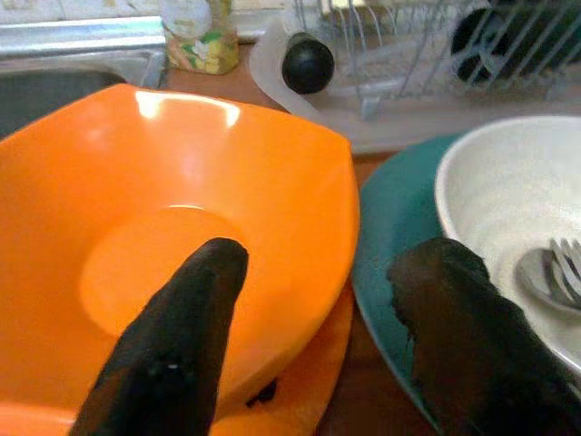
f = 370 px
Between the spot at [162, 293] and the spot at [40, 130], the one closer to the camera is the spot at [162, 293].
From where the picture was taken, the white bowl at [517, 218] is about 20 cm away.
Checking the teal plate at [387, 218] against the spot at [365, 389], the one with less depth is the spot at [365, 389].
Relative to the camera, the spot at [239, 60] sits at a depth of 44 cm.
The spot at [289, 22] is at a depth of 46 cm.
